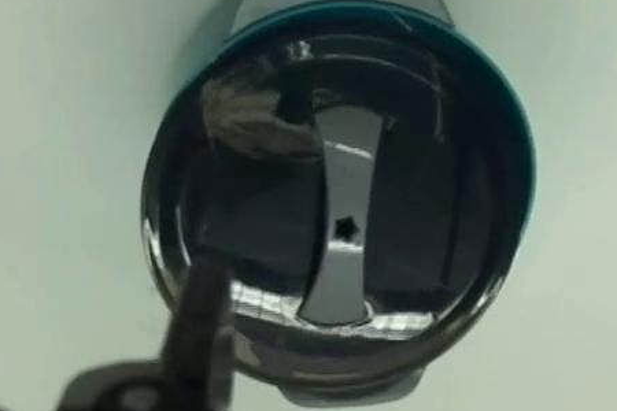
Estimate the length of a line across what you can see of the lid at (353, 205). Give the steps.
Physical span ≈ 11.3 cm
Opposite edges: (208, 68), (473, 318)
Span in the image = √((473 - 208)² + (318 - 68)²) = 364 px
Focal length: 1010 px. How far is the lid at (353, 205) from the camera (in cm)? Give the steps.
Depth = focal length · physical span / span in the image = 1010 · 11.3 / 364 = 31.4 cm
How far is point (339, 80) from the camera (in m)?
0.283
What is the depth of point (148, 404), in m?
0.115
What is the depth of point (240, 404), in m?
0.428
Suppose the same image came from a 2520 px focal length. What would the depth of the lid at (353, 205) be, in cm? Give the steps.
Depth = focal length · physical span / span in the image = 2520 · 11.3 / 364 = 78.2 cm
